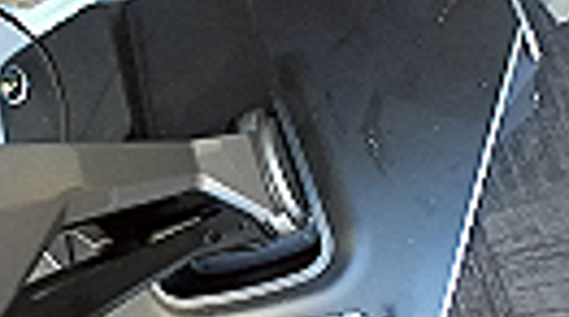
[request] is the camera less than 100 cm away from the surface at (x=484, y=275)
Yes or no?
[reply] Yes
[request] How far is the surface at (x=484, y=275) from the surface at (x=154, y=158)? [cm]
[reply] 64.1 cm
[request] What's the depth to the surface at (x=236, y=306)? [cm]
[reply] 41.5 cm
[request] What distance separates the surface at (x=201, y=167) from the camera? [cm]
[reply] 25.2 cm
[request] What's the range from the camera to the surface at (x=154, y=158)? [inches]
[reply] 8.1 in
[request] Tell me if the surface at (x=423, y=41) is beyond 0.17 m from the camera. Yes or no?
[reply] Yes
